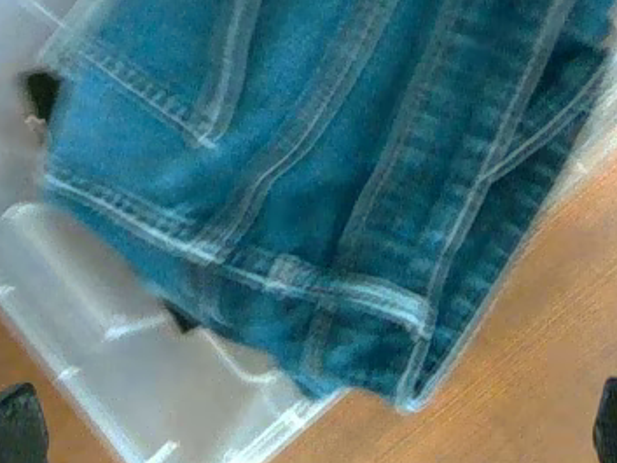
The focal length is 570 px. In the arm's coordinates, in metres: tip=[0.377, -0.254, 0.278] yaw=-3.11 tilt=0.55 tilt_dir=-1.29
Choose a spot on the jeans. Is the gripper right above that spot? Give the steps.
Jeans: at (329, 58)
Spot straight below the gripper: (367, 324)
Offset right in the image ~ -0.018 m
Offset up in the image ~ 0.107 m
Image right, in the arm's axes = (cos(yaw), sin(yaw)) = (cos(-3.11), sin(-3.11)) = (-1.000, -0.032)
Image up, in the arm's axes = (-sin(yaw), cos(yaw)) = (0.032, -1.000)
Move = offset right * image right + offset up * image up = -0.018 * (-1.000, -0.032) + 0.107 * (0.032, -1.000) = (0.021, -0.106) m
Goal = tip + move = (0.377, -0.254) + (0.021, -0.106) = (0.398, -0.360) m
Length of the move = sqrt(0.021**2 + (-0.106)**2) = 0.108 m
Lined up (within 0.02 m)? 0.108 >= 0.02, so no
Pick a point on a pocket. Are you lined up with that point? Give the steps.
Pocket: at (161, 20)
Spot straight below the gripper: (367, 324)
Offset right in the image ~ -0.097 m
Offset up in the image ~ 0.131 m
Image right, in the arm's axes = (cos(yaw), sin(yaw)) = (cos(-3.11), sin(-3.11)) = (-1.000, -0.032)
Image up, in the arm's axes = (-sin(yaw), cos(yaw)) = (0.032, -1.000)
Move = offset right * image right + offset up * image up = -0.097 * (-1.000, -0.032) + 0.131 * (0.032, -1.000) = (0.101, -0.128) m
Goal = tip + move = (0.377, -0.254) + (0.101, -0.128) = (0.478, -0.382) m
Length of the move = sqrt(0.101**2 + (-0.128)**2) = 0.163 m
Lined up (within 0.02 m)? 0.163 >= 0.02, so no
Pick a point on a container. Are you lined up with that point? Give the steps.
Container: at (193, 409)
Spot straight below the gripper: (367, 324)
Offset right in the image ~ -0.102 m
Offset up in the image ~ -0.061 m
Image right, in the arm's axes = (cos(yaw), sin(yaw)) = (cos(-3.11), sin(-3.11)) = (-1.000, -0.032)
Image up, in the arm's axes = (-sin(yaw), cos(yaw)) = (0.032, -1.000)
Move = offset right * image right + offset up * image up = -0.102 * (-1.000, -0.032) + (-0.061) * (0.032, -1.000) = (0.100, 0.064) m
Goal = tip + move = (0.377, -0.254) + (0.100, 0.064) = (0.477, -0.190) m
Length of the move = sqrt(0.100**2 + 0.064**2) = 0.119 m
Lined up (within 0.02 m)? 0.119 >= 0.02, so no
